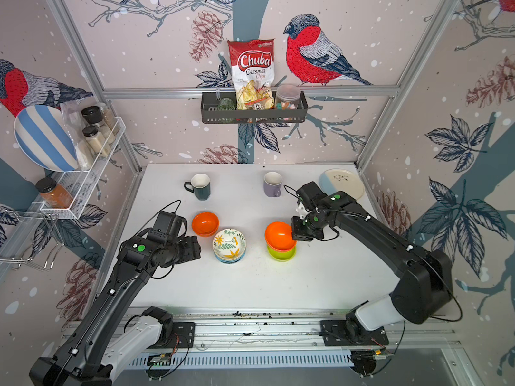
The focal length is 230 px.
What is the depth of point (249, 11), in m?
0.774
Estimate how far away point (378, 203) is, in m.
1.131
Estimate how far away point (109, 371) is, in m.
0.446
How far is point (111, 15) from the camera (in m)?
0.769
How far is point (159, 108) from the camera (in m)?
1.036
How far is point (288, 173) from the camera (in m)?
1.211
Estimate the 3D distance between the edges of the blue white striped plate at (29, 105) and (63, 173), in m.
0.204
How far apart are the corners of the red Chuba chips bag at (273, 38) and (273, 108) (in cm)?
23.7
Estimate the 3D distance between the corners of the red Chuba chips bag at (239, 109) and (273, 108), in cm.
14.2
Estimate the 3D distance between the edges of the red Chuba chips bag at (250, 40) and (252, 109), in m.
0.229
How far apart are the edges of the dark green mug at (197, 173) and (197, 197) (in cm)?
10.6
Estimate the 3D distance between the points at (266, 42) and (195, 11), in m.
0.255
